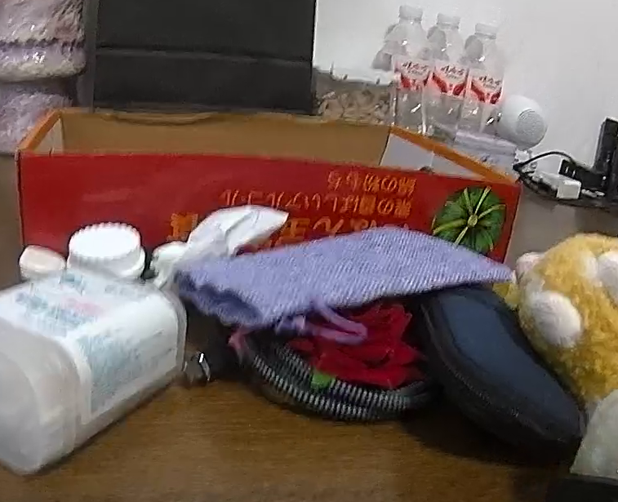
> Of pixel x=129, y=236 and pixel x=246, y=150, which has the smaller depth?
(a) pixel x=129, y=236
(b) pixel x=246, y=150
(a) pixel x=129, y=236
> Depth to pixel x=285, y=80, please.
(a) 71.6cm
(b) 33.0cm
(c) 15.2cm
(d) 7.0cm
(a) 71.6cm
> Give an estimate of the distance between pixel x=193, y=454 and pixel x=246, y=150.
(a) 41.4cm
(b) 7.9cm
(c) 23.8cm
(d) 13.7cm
(a) 41.4cm
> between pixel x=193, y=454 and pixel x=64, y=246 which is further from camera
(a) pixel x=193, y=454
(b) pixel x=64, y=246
(b) pixel x=64, y=246
